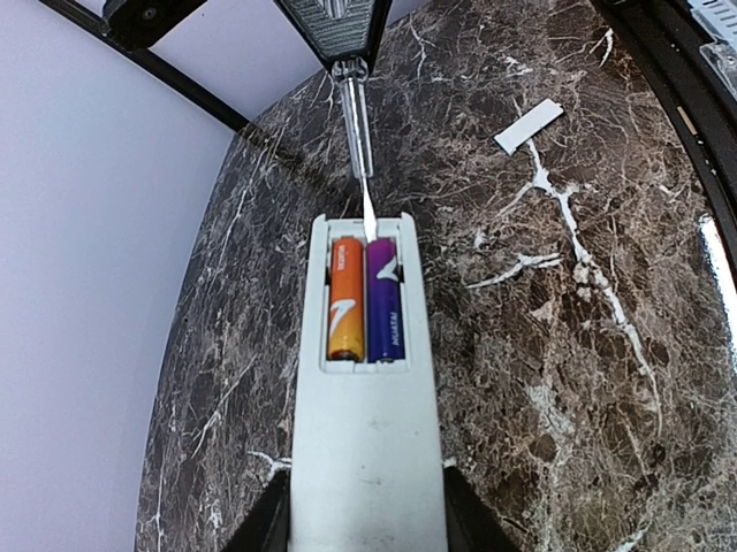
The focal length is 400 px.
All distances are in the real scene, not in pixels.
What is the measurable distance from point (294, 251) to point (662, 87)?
39.9cm

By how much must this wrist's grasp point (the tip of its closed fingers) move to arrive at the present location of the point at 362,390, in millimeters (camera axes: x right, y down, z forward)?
(-2, -26, 2)

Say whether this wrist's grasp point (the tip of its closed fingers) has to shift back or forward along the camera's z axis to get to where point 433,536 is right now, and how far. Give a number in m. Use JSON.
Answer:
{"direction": "back", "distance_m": 0.022}

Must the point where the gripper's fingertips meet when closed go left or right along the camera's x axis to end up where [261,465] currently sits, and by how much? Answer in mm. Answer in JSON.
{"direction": "left", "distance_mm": 95}

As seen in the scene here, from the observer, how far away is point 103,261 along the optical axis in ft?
1.883

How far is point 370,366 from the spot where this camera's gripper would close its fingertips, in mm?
32

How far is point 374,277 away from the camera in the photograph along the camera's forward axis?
0.117 meters

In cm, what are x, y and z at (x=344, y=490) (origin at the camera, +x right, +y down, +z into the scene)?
(-0.3, 4.7, 7.8)

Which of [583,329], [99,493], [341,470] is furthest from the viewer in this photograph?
[99,493]

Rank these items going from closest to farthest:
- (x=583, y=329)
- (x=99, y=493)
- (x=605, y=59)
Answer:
(x=583, y=329)
(x=605, y=59)
(x=99, y=493)

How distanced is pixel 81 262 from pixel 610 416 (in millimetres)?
706

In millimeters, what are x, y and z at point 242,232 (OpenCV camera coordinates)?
(-170, -65, 559)

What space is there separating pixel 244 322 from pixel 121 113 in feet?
1.769

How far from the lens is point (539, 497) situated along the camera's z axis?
0.185 metres

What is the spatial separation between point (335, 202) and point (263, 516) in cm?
38.4

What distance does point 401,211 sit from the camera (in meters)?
0.354

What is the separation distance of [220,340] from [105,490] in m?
0.343

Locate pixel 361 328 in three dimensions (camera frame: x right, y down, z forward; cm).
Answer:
(0.1, 1.4, 10.7)

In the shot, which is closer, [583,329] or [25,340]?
[583,329]

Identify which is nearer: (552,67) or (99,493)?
(552,67)

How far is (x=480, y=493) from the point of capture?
20.8 centimetres

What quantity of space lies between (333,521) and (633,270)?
219 millimetres

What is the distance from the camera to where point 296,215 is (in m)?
0.474

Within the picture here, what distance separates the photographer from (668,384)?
0.533 feet

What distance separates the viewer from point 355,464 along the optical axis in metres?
0.082

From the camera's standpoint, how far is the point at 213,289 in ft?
1.805
